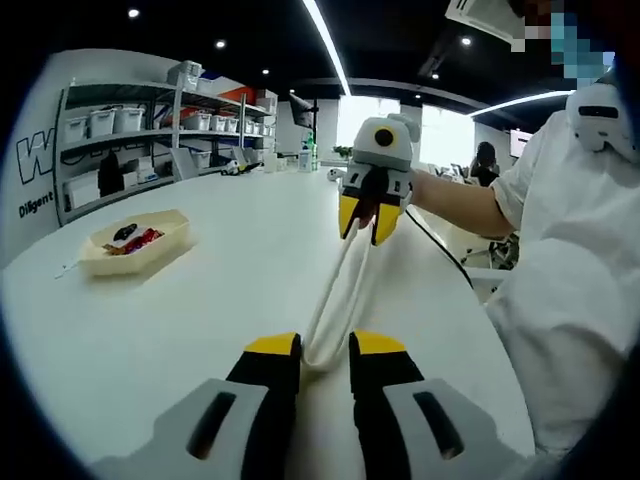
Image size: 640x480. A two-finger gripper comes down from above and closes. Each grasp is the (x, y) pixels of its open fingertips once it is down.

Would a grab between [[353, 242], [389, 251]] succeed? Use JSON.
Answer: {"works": false, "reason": "slips"}

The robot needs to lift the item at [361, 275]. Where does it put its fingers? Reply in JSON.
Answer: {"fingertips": [[350, 258], [379, 263]]}

